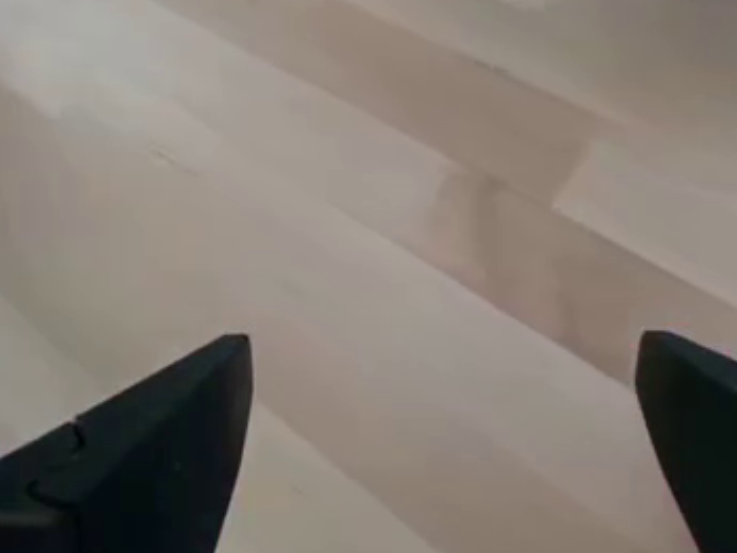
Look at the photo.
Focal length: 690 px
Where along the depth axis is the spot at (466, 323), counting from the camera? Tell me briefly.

Roughly 28.9 cm from the viewpoint.

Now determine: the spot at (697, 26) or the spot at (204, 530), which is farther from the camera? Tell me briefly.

That would be the spot at (697, 26).

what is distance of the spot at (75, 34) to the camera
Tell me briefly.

I'd estimate 42.9 cm.

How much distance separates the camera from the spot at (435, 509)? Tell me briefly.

27.2 cm from the camera.

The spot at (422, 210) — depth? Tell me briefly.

Somewhere near 31.0 cm.

